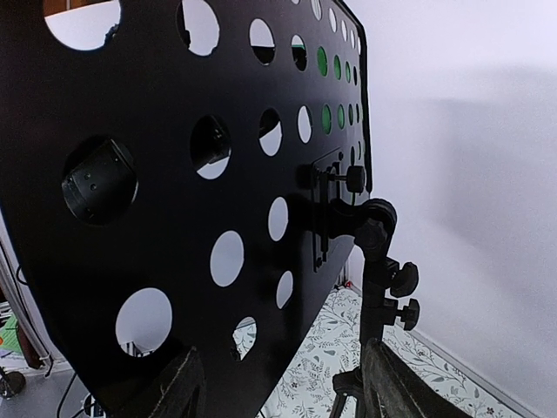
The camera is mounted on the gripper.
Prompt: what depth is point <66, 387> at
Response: 0.559 metres.

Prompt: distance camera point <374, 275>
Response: 0.235 metres.

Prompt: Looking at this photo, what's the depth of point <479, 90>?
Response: 0.422 metres.

